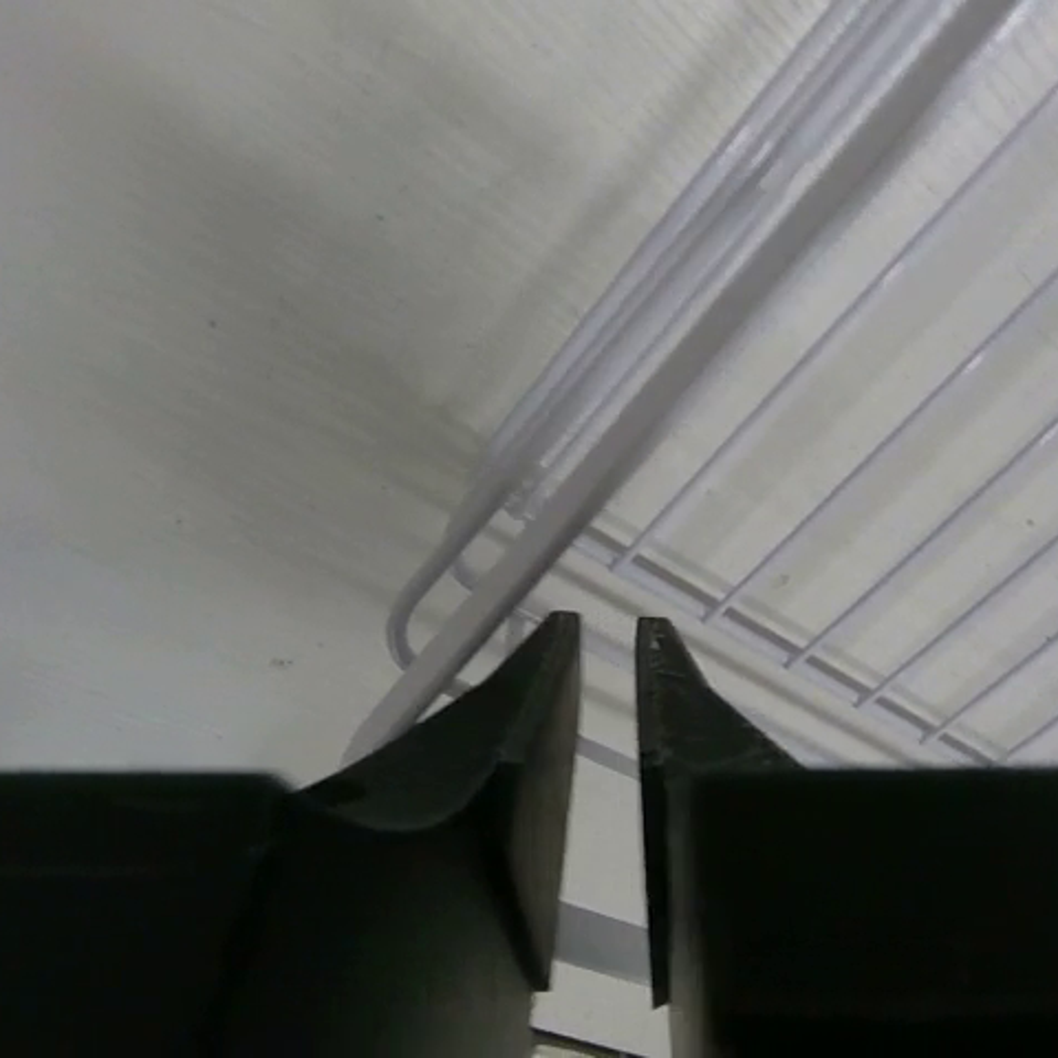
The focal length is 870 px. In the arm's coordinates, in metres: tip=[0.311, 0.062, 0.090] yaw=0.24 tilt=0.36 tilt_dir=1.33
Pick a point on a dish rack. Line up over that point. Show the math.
Dish rack: pixel (1019, 494)
Where the gripper would land: (564, 436)
Error right in the image ≈ 0.127 m
Error up in the image ≈ -0.028 m
Image right, in the arm's axes = (cos(yaw), sin(yaw)) = (cos(0.24), sin(0.24)) = (0.971, 0.238)
Image up, in the arm's axes = (-sin(yaw), cos(yaw)) = (-0.238, 0.971)
Move = error right × image right + error up × image up = 0.127 × (0.971, 0.238) + (-0.028) × (-0.238, 0.971) = (0.130, 0.003) m
Goal = tip + move = (0.311, 0.062) + (0.130, 0.003) = (0.441, 0.065) m
Distance to move = √(0.130² + 0.003²) = 0.130 m
Lined up before moving (within 0.02 m)? 0.130 ≥ 0.02, so no
